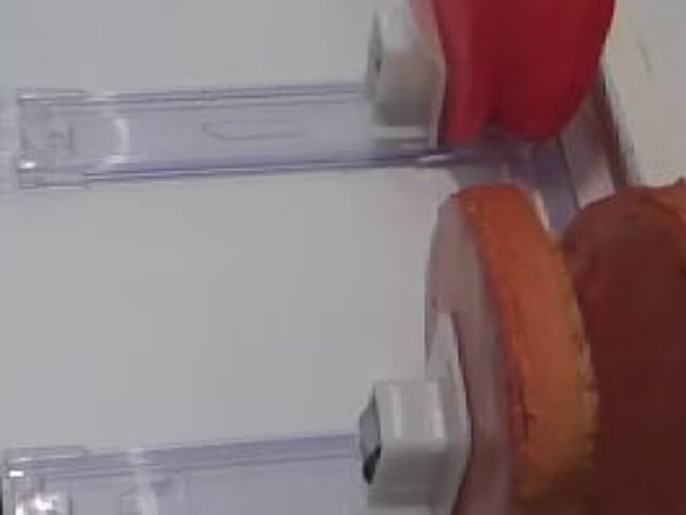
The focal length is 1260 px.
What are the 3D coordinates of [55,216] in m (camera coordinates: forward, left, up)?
(0.384, 0.087, 0.013)

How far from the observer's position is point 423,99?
0.388 meters

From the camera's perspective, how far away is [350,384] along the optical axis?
1.175ft

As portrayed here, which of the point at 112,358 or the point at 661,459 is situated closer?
the point at 661,459

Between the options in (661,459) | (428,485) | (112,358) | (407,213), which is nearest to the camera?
(661,459)

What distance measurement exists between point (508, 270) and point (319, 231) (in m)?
0.132

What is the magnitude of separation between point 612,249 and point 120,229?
0.505ft

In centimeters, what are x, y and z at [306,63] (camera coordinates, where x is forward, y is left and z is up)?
(42.5, 1.2, 6.5)

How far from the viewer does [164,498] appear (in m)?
0.336

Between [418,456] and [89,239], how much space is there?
13.2 cm

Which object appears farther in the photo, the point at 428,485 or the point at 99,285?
the point at 99,285

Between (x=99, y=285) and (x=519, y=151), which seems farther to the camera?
(x=519, y=151)

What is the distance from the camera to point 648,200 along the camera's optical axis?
29.2 centimetres

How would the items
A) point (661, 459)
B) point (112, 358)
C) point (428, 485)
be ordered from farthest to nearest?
point (112, 358) > point (428, 485) > point (661, 459)

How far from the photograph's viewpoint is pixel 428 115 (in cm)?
39.3

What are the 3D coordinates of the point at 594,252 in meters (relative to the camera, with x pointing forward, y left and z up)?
(0.313, -0.062, 0.001)

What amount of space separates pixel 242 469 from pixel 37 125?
5.35 inches

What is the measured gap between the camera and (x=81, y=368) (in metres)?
0.356

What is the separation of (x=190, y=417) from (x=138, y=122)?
10.7 centimetres

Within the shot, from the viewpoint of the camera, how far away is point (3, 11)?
43.0 centimetres

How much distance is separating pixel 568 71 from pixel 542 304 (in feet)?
0.391

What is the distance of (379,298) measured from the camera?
0.375 meters

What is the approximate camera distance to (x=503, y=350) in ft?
0.839
